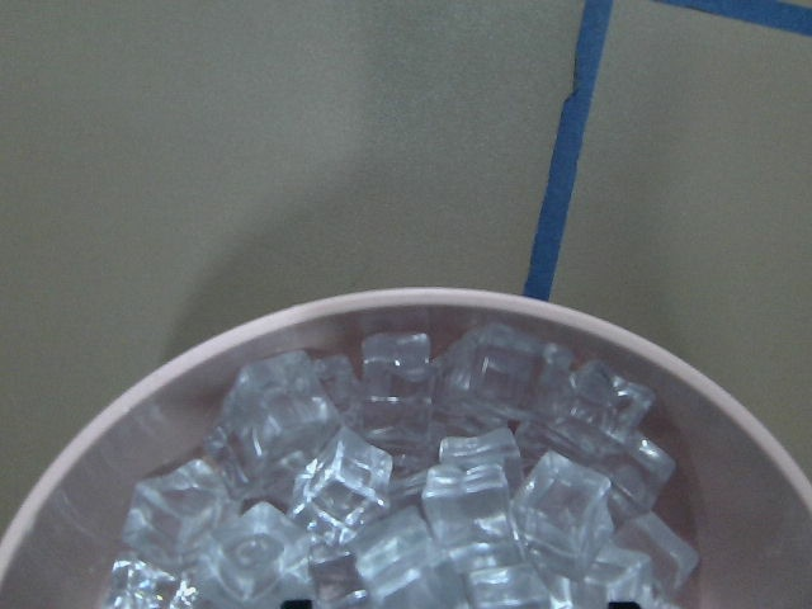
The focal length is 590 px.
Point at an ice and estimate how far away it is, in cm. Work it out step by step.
Pixel: (343, 489)
Endpoints: (309, 531), (380, 450)
Size in pixels = √((380 − 309)² + (531 − 450)²) = 108 px
Actual size ≈ 3.1 cm
Depth = focal length × actual size / size in pixels = 590 × 3.1 / 108 = 16.9 cm
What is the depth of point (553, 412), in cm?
15.6
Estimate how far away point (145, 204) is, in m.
0.216
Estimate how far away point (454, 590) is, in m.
0.138
